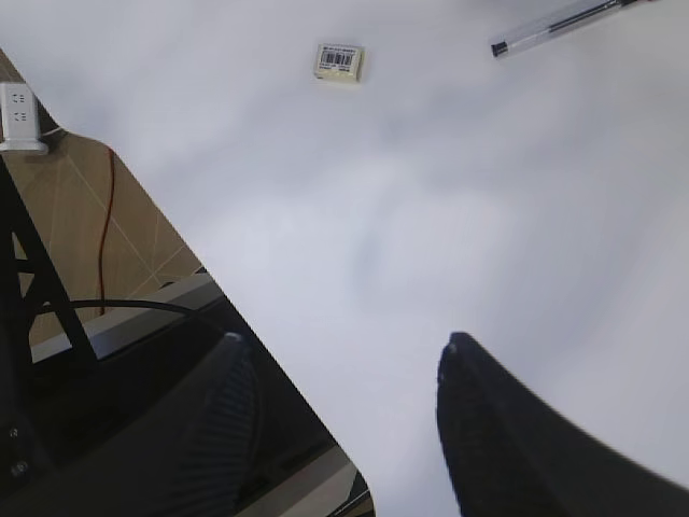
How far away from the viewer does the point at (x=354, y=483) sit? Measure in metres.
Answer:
Depth: 0.921 metres.
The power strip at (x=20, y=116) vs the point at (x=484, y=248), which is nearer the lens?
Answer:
The point at (x=484, y=248) is closer.
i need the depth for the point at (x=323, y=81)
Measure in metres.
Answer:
I'd say 0.390 metres.
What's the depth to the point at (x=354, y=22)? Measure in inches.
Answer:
Roughly 15.3 inches from the viewpoint.
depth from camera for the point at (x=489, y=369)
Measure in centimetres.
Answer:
I'd estimate 9.8 centimetres.
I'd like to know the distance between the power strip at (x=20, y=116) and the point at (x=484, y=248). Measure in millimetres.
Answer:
I'd say 1465 millimetres.
